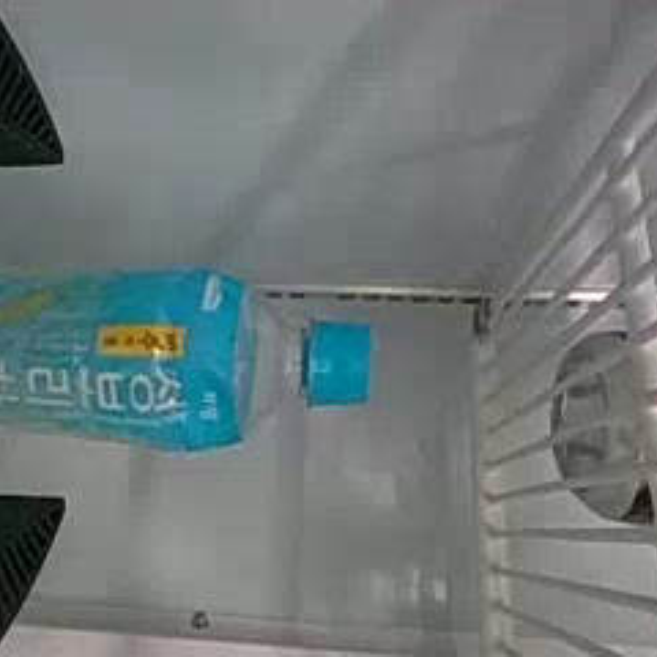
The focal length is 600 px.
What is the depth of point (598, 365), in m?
0.184
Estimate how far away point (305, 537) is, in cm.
33.8
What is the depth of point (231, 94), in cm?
19.3
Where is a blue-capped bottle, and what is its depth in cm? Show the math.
Position in the image: (88, 359)
Edges: (78, 437), (81, 276)
Span in the image = sqrt((81 - 78)^2 + (437 - 276)^2) = 161 px
True span: about 5.6 cm
Distance from the camera = focal length * true span / span in the image = 600 * 5.6 / 161 = 20.9 cm
